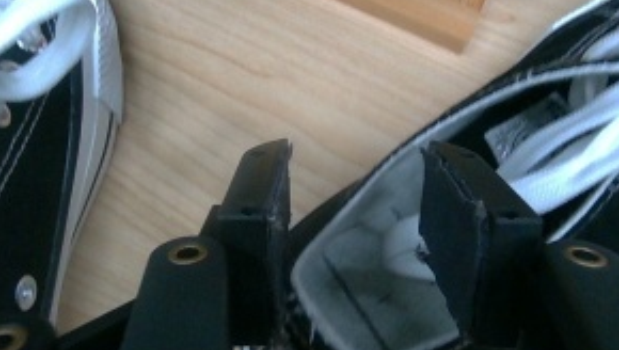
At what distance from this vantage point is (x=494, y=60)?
0.712 feet

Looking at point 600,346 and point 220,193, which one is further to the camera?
point 220,193

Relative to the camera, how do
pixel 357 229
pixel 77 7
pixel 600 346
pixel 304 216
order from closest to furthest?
1. pixel 600 346
2. pixel 77 7
3. pixel 357 229
4. pixel 304 216

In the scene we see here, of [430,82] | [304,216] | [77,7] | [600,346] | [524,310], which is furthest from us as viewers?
[430,82]

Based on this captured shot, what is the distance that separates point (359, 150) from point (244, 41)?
0.073 meters

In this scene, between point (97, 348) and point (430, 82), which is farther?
point (430, 82)

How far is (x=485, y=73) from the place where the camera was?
0.213 metres

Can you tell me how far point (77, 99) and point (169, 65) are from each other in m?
0.056

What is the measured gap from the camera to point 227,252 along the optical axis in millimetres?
76

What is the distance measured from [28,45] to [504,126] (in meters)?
0.143

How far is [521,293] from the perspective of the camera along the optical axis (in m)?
0.075

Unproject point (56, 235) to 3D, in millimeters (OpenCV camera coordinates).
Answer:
(-73, 17, 134)

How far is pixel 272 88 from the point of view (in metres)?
0.200

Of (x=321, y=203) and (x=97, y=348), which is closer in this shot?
(x=97, y=348)

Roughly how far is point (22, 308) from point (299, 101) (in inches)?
4.89

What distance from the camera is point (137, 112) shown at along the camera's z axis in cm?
18.9

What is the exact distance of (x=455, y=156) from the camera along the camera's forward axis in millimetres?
94

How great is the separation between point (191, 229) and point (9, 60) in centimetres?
8.0

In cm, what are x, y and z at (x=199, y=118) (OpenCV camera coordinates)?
(-4.5, -2.3, 19.1)

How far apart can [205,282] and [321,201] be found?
0.117m

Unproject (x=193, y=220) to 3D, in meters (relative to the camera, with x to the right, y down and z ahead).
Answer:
(-0.043, 0.017, 0.174)

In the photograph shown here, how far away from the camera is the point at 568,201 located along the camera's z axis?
12.9cm

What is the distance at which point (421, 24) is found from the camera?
0.213 meters
